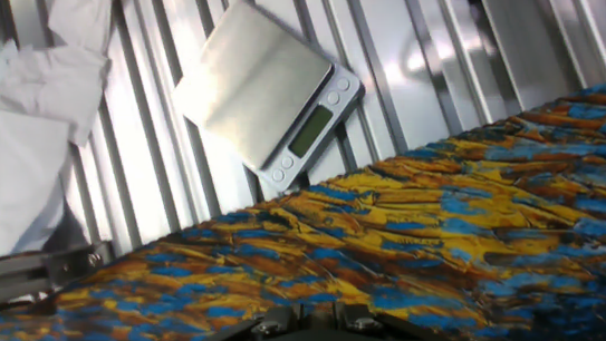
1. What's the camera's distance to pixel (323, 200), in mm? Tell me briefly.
From where the picture was taken, pixel (323, 200) is about 376 mm away.
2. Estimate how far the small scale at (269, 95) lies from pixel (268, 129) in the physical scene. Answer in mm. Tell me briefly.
Straight-line distance, pixel (268, 129) to the small scale at (269, 95): 26 mm.
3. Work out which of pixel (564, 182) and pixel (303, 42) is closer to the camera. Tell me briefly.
Comparing pixel (564, 182) and pixel (303, 42), the smaller distance from the camera belongs to pixel (564, 182).
